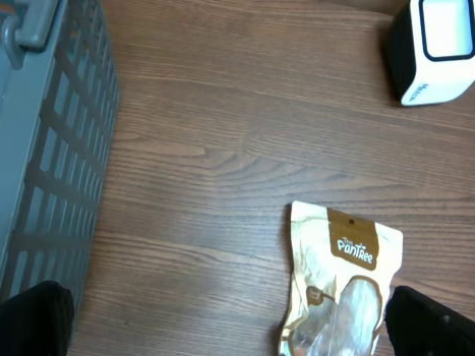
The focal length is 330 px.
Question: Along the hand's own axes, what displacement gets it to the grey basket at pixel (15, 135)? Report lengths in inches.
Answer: That's 4 inches left, 1 inch up and 3 inches forward.

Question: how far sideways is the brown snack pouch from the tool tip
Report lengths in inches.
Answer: I'd say 5 inches right.

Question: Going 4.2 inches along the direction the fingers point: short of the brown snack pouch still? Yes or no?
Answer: Yes.

